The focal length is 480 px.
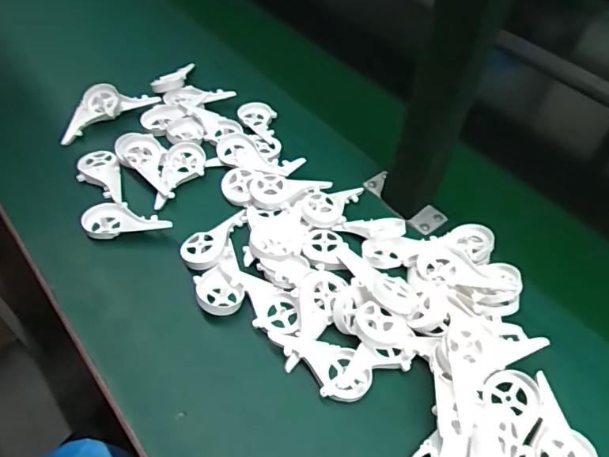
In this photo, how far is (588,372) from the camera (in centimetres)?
42.7

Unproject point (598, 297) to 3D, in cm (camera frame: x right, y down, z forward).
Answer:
(34.2, 8.1, 55.7)

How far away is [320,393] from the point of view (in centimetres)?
40.1

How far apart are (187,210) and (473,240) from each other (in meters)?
0.308

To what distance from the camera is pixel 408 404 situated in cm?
40.7

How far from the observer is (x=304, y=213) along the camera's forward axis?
1.669 ft

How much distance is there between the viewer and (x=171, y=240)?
0.499 m

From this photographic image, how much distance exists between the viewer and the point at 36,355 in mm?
1087

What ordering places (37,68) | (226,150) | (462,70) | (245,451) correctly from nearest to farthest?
(245,451) → (462,70) → (226,150) → (37,68)

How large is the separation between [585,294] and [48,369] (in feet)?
3.429

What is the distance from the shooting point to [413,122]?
48.8 centimetres

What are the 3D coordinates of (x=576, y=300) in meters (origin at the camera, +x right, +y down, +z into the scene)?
(0.324, 0.085, 0.569)

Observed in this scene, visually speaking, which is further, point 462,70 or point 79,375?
point 79,375

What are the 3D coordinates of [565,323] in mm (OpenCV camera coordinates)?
(246, 90, 451)

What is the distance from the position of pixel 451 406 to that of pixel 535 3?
108.7 centimetres

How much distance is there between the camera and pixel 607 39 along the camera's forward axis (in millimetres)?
1140

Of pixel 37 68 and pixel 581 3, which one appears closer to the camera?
pixel 37 68

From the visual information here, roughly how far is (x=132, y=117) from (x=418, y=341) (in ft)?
1.450

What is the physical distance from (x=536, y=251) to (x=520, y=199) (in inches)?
2.68

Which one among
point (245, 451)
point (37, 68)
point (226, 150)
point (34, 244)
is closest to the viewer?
point (245, 451)

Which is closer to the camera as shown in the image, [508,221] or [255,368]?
[255,368]

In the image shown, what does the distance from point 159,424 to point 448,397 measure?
0.762 ft

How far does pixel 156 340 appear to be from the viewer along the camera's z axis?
42.8cm
